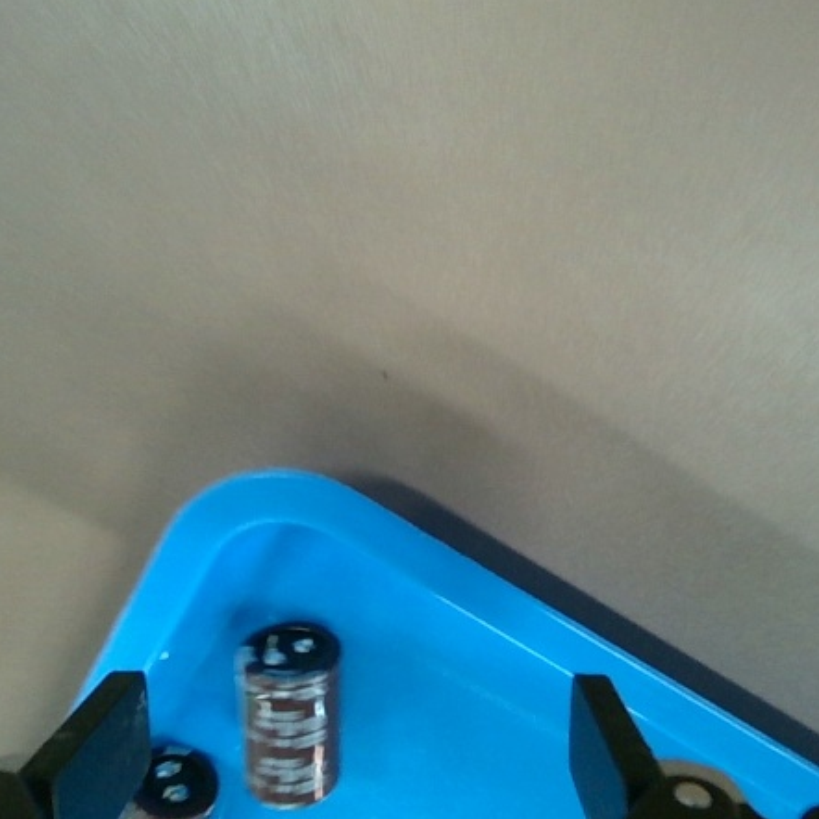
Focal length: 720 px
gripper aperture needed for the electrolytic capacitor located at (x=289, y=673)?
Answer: I'd estimate 1.0 inches.
